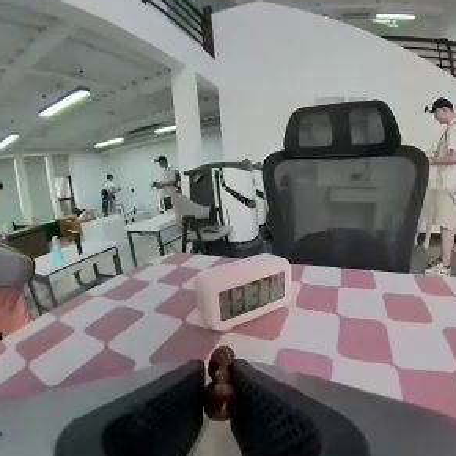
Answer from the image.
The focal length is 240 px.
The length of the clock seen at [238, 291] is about 14.4 centimetres.
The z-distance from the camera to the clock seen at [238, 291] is 31.1 centimetres.
